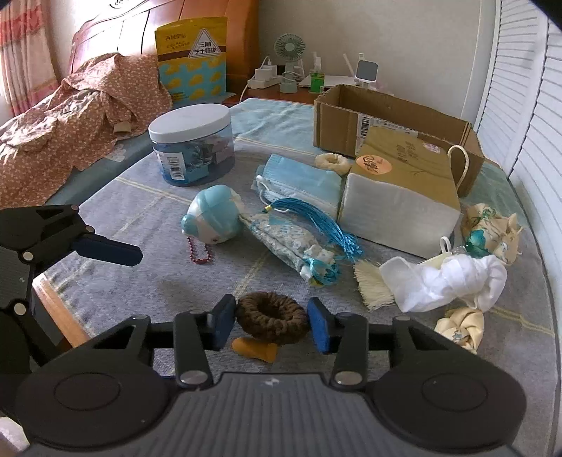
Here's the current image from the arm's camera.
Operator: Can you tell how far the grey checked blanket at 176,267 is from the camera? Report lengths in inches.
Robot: 8 inches
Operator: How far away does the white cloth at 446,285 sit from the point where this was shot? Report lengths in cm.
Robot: 14 centimeters
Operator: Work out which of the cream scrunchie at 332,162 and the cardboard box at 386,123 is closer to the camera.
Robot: The cardboard box
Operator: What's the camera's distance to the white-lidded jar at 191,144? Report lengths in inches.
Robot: 10 inches
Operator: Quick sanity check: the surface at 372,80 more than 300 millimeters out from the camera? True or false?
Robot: True
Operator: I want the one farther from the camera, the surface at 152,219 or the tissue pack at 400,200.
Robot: The surface at 152,219
